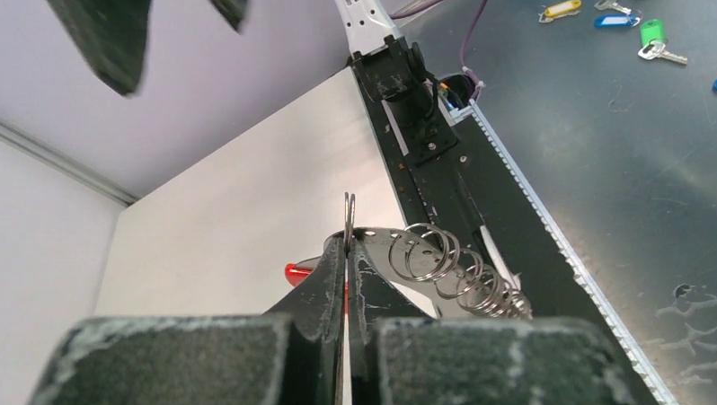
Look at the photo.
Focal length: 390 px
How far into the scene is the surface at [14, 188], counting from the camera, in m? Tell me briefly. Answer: The surface at [14, 188] lies at roughly 0.780 m from the camera.
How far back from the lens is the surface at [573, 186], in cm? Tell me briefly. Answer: The depth of the surface at [573, 186] is 44.4 cm.
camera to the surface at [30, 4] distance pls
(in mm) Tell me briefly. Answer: In this image, the depth of the surface at [30, 4] is roughly 658 mm.
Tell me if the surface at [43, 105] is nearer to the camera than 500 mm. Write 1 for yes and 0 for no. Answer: 0
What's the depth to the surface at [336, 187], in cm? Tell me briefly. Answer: The surface at [336, 187] sits 63.9 cm from the camera.
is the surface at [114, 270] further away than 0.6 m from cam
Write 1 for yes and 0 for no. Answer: 1
